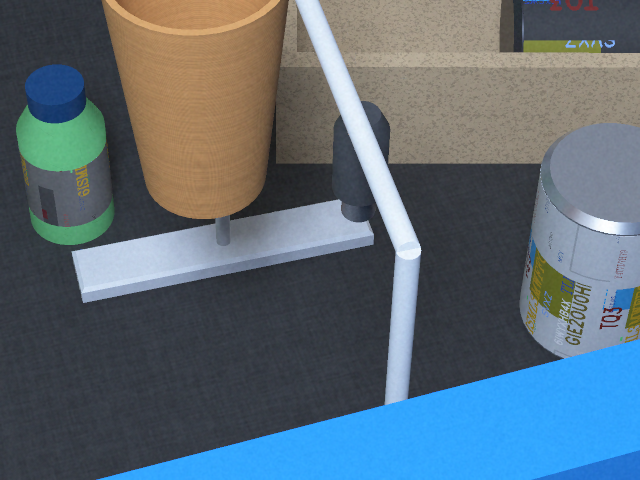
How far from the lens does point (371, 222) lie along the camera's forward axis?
3.138ft

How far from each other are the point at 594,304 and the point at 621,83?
0.150 m

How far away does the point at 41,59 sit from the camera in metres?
1.039

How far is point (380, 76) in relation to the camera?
93.5 centimetres

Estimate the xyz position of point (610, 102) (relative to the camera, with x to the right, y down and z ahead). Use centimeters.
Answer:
(16.0, -7.6, 95.2)

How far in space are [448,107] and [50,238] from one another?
22.9 cm

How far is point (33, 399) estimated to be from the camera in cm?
87.5

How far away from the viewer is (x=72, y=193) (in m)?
0.912

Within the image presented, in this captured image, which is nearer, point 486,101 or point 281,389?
point 281,389

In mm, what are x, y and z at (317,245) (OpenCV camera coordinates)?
(-1, 3, 931)

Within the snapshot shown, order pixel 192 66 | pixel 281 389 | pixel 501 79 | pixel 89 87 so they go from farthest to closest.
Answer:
pixel 89 87, pixel 501 79, pixel 281 389, pixel 192 66

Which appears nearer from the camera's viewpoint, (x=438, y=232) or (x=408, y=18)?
(x=438, y=232)

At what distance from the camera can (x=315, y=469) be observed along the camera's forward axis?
267 mm

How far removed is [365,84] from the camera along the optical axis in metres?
0.939

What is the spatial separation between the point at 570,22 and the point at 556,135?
63 millimetres

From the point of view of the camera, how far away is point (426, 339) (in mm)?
903

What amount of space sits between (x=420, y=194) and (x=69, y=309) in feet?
0.678
